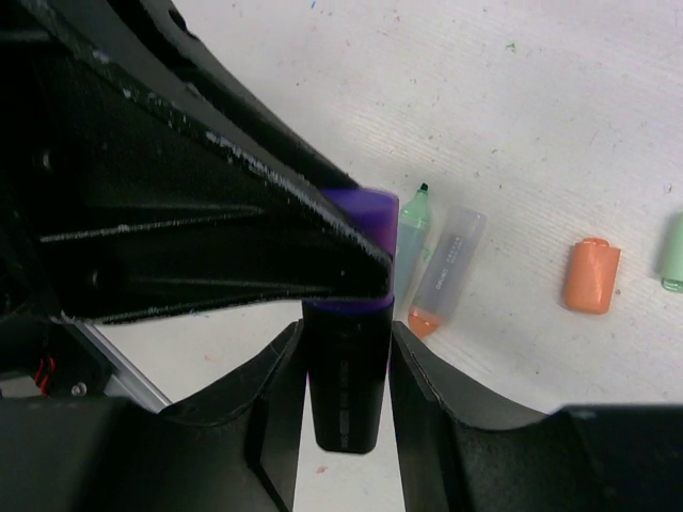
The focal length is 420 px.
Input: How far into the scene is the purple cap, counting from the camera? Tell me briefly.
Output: Its depth is about 0.105 m.
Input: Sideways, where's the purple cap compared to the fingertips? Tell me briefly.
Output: Should be 0.007 m right.
